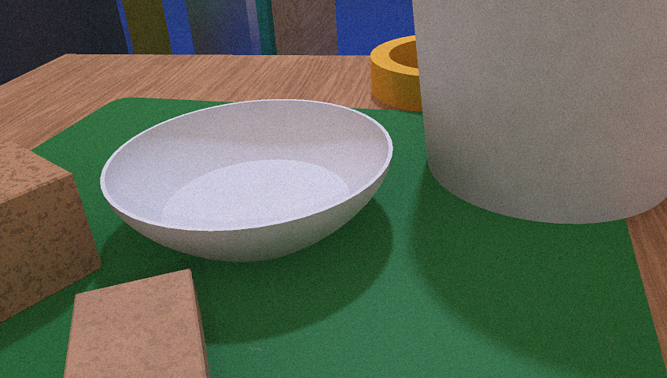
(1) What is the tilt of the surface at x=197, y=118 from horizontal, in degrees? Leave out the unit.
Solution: 75
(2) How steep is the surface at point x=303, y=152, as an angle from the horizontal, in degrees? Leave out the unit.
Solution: 44
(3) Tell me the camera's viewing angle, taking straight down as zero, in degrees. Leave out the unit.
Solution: 60
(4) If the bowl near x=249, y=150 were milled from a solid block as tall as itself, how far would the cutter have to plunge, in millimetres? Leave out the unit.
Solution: 26
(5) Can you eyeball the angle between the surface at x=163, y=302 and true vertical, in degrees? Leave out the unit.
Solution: 90
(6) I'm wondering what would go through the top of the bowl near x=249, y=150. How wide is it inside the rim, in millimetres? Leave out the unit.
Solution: 122
